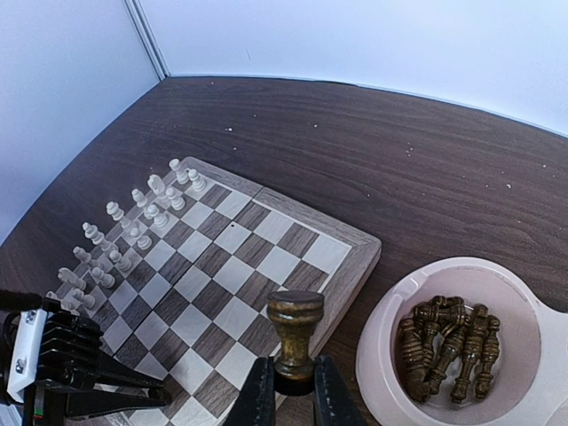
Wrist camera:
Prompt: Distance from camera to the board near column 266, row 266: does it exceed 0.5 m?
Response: no

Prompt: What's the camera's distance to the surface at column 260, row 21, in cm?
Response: The camera is 50.6 cm from the surface at column 260, row 21.

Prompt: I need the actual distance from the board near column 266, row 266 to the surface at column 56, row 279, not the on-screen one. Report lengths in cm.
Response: About 32.6 cm, straight-line.

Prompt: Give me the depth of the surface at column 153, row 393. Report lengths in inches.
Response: That's 7.3 in.

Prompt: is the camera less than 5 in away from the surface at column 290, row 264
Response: no

